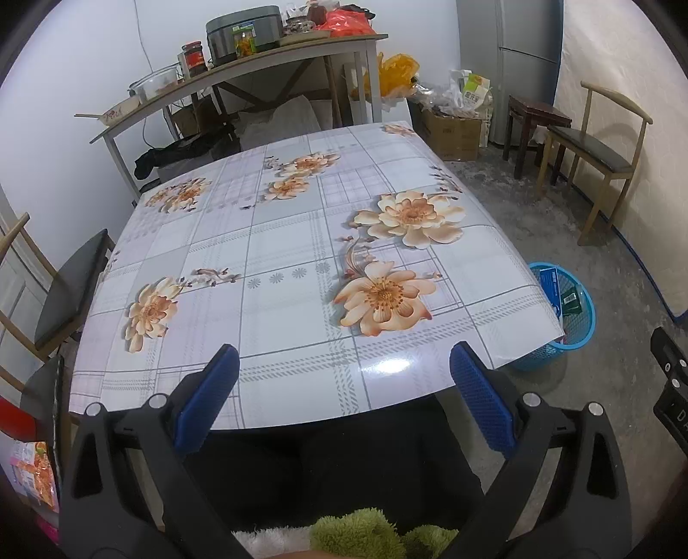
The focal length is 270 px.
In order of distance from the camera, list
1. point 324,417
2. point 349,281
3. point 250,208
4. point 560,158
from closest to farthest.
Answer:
point 324,417 → point 349,281 → point 250,208 → point 560,158

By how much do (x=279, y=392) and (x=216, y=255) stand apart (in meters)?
0.204

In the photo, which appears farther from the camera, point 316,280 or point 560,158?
point 560,158

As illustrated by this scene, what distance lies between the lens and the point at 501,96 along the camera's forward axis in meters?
1.194

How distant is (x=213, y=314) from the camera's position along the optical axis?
0.802 ft

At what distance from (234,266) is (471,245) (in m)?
0.266

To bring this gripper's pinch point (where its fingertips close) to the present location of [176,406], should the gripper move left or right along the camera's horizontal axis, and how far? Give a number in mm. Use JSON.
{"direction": "left", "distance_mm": 52}

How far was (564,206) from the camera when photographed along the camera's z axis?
3.365ft

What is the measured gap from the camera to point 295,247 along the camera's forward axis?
0.296 m

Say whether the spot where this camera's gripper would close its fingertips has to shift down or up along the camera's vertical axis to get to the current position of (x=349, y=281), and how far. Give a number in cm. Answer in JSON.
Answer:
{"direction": "up", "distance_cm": 2.9}

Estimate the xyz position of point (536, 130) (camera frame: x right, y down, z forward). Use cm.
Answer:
(99.2, -75.7, 95.9)

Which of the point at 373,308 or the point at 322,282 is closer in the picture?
the point at 373,308

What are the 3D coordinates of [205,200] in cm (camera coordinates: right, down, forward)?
(-26.1, -13.9, 42.5)

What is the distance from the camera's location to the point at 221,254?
307mm

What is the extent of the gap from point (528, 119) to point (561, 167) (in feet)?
1.639

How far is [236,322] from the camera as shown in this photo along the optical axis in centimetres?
23.5

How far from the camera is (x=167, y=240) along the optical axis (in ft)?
1.174

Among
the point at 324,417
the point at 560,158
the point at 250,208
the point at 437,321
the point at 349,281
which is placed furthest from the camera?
the point at 560,158

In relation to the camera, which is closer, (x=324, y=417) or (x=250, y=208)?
(x=324, y=417)

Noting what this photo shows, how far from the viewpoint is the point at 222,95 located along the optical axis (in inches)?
58.83

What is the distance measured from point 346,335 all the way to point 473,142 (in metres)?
1.548

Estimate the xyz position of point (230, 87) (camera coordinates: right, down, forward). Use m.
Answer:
(-0.775, -1.255, 1.307)

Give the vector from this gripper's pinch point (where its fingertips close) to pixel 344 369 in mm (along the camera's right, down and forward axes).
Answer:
(-2, 37, 63)

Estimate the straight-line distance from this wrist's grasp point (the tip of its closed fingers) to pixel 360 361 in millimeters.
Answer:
74

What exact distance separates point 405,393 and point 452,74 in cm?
235.0

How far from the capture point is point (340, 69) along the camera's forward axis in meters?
1.591

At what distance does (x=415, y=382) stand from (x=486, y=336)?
2.86 inches
